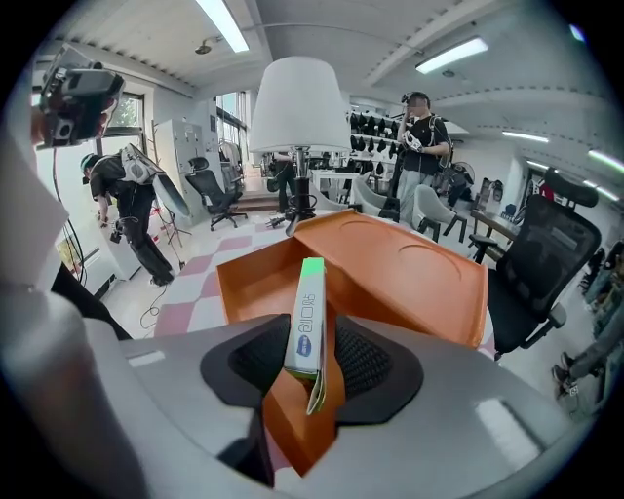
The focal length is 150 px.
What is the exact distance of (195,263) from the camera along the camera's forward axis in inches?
10.34

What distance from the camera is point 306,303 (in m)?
0.107

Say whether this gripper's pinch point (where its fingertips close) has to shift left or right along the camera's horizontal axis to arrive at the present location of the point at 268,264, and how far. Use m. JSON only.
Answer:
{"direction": "left", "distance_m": 0.061}

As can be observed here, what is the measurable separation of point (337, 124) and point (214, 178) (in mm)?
2036

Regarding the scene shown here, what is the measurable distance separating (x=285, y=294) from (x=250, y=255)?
7.4 cm

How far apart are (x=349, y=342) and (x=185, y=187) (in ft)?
10.152

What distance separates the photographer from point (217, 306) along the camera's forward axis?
18.3 centimetres

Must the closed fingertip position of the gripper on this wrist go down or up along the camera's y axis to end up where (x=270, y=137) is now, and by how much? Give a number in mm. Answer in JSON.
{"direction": "up", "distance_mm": 220}

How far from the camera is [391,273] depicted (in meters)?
0.145

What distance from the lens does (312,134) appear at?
191 mm

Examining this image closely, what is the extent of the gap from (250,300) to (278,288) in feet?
0.144

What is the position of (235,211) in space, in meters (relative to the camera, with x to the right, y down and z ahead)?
(-1.502, -0.624, 2.614)

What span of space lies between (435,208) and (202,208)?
140.04 inches

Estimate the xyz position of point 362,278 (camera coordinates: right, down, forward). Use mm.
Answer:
(50, 34, 142)

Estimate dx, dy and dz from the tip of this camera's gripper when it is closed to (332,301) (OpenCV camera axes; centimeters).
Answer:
(3.4, 2.5, 8.4)

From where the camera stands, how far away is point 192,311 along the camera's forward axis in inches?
6.73

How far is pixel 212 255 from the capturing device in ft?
0.943

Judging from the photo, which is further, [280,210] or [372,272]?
[280,210]

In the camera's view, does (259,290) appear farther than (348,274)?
Yes

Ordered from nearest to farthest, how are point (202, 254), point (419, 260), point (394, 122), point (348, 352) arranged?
point (348, 352)
point (419, 260)
point (202, 254)
point (394, 122)

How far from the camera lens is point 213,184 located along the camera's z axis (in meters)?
1.662

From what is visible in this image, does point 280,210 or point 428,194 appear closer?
point 428,194

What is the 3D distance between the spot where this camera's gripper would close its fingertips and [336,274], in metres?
0.069

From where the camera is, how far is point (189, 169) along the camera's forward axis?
6.574ft

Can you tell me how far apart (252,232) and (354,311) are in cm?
32.5

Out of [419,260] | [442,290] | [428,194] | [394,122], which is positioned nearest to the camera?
[442,290]

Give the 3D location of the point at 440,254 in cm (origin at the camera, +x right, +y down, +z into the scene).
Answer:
(17.1, 1.4, 16.1)
